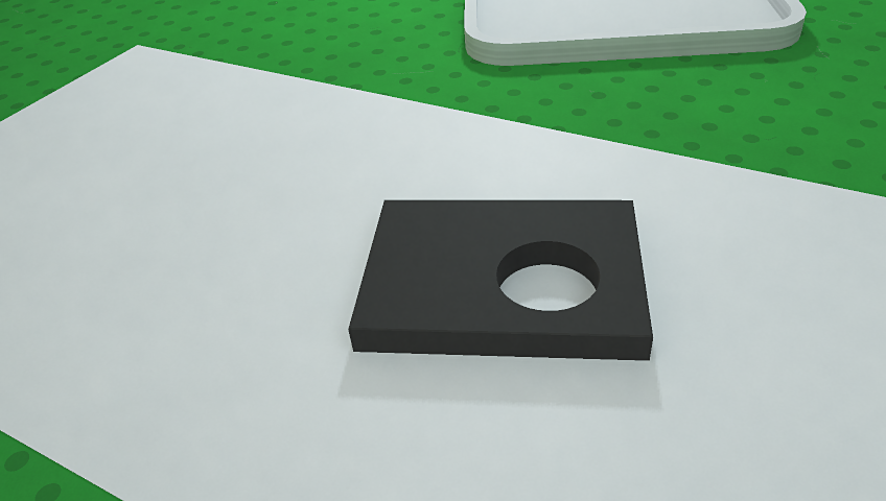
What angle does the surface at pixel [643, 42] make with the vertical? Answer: 0°.
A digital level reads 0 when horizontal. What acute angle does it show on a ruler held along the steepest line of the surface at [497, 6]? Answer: 0°.
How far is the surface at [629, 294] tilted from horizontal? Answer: 0°.
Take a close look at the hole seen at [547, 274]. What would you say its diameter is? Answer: 0.04 metres.
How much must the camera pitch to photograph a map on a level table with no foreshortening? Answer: 50°.
